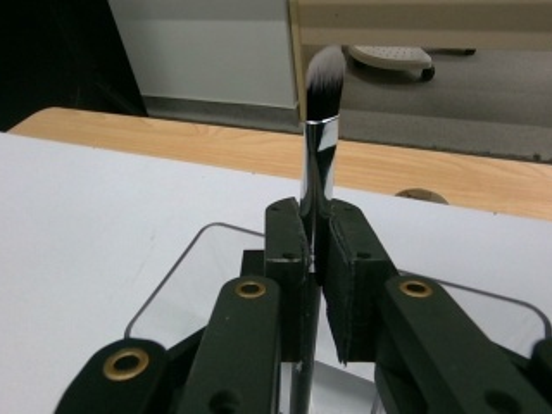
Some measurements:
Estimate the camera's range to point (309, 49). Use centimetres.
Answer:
Maybe 138 centimetres.
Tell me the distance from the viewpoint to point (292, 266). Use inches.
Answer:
Its depth is about 3 inches.
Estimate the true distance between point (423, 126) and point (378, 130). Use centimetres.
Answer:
My estimate is 17 centimetres.
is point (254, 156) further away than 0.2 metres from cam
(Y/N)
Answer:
Y
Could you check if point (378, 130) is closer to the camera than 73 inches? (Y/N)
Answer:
Y
